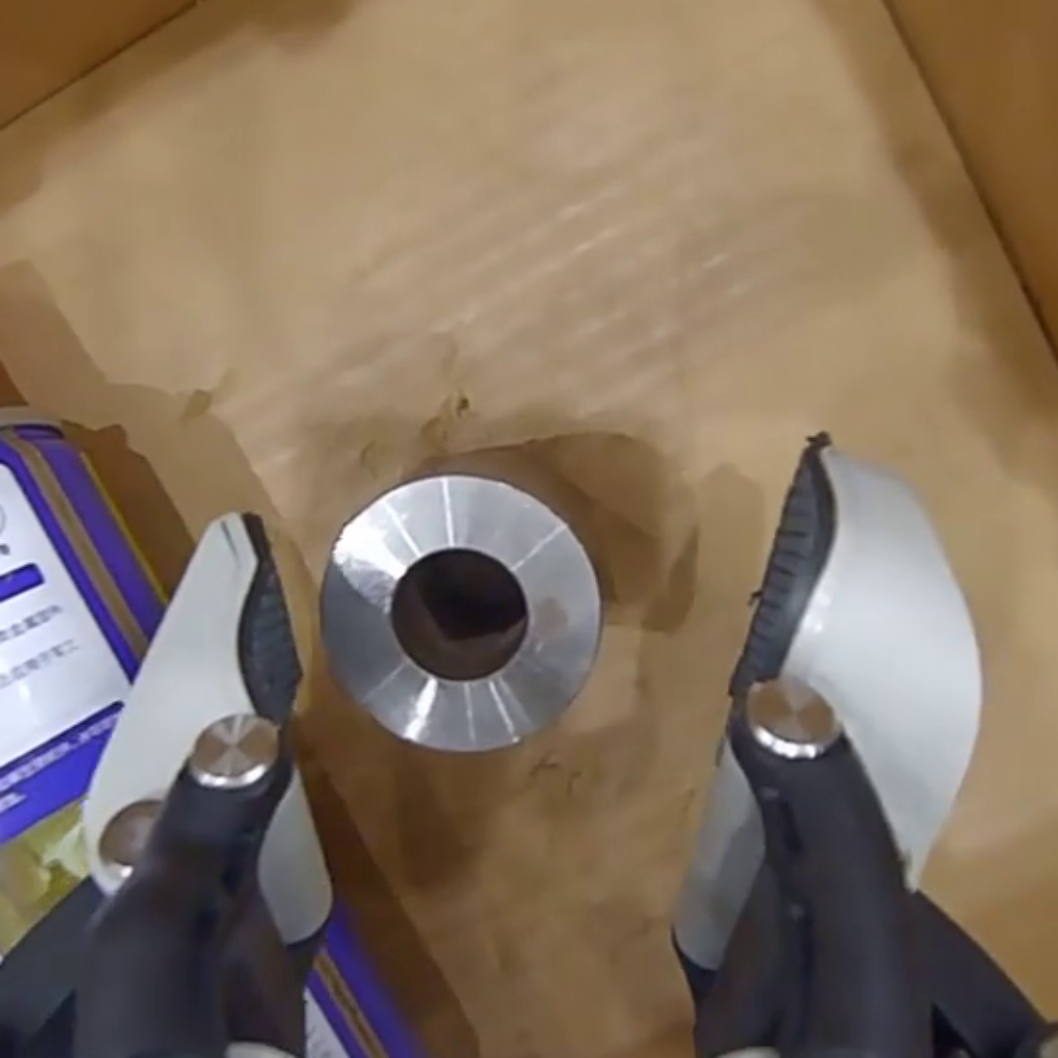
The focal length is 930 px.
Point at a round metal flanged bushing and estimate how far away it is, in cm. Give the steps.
Position in the image: (459, 606)
Endpoints: (322, 611), (602, 611)
Size in pixels = 602 - 322 = 280 px
Actual size ≈ 3.7 cm
Depth = focal length × actual size / size in pixels = 930 × 3.7 / 280 = 12.3 cm
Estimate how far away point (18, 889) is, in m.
0.12
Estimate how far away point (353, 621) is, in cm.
12.4
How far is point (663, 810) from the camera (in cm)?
17.4
